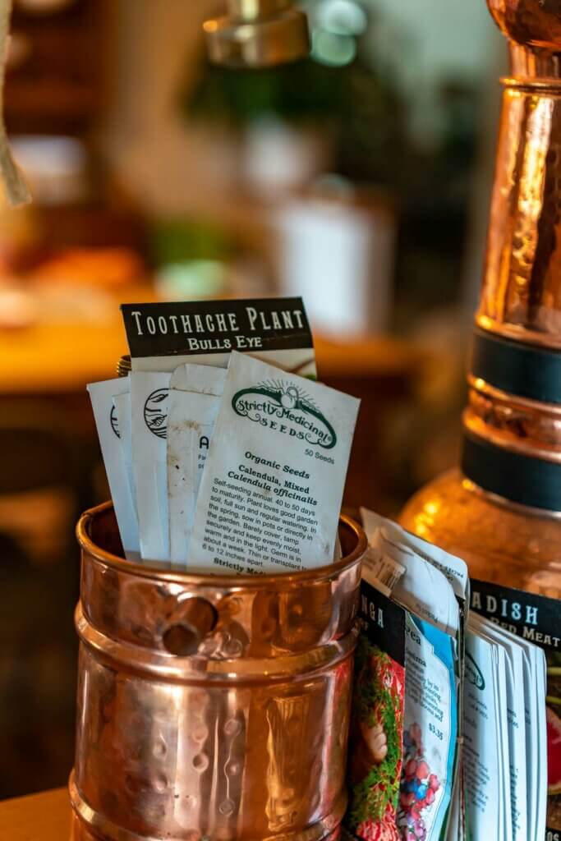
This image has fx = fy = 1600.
How much distance lies between the copper mug rim at [214, 579] and the black label strip at [215, 326], point to point (centimeters)? Leave out the unit.
14.5
checking depth order, the copper mug rim at [214, 579] or the point at [544, 402] nearer the camera?
copper mug rim at [214, 579]
How far apart are the white seed packet at [272, 474] and the point at [181, 503] in real space, point to point (centimeters)? Leave out the unit.
4.7
How far from the camera would you say the black label strip at [215, 326] is (centimeters)? Leave out the unit.
81.4
Are the camera and the point at [181, 503] separated by more than 100 centimeters? True or false?
False
